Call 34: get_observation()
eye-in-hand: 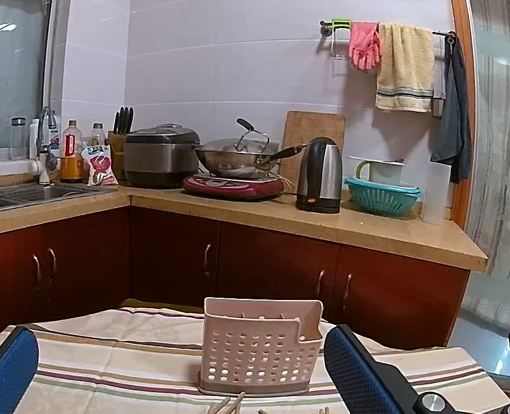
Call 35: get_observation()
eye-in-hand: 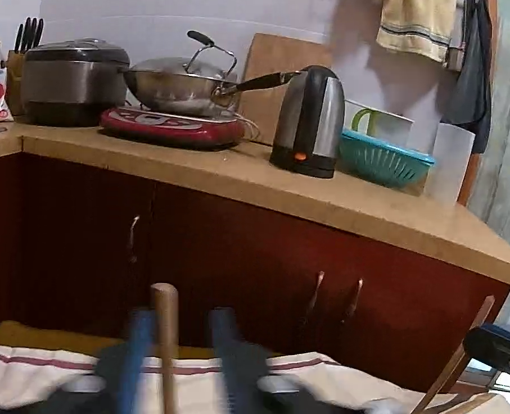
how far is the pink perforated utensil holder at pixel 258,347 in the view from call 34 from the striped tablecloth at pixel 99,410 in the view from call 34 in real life The segment joining the striped tablecloth at pixel 99,410 in the view from call 34 and the pink perforated utensil holder at pixel 258,347 in the view from call 34 has a length of 0.8 ft.
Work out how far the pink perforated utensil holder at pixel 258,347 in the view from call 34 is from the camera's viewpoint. The pink perforated utensil holder at pixel 258,347 in the view from call 34 lies at roughly 1.5 ft from the camera.
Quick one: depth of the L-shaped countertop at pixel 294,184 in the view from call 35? Looking through the camera, the L-shaped countertop at pixel 294,184 in the view from call 35 is about 2.0 ft away.
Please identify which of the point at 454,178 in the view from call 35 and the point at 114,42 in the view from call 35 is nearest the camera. Of the point at 454,178 in the view from call 35 and the point at 114,42 in the view from call 35, nearest the camera position is the point at 454,178 in the view from call 35.
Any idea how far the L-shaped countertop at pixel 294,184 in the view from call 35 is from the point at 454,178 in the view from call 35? The distance separating the L-shaped countertop at pixel 294,184 in the view from call 35 and the point at 454,178 in the view from call 35 is roughly 1.7 ft.
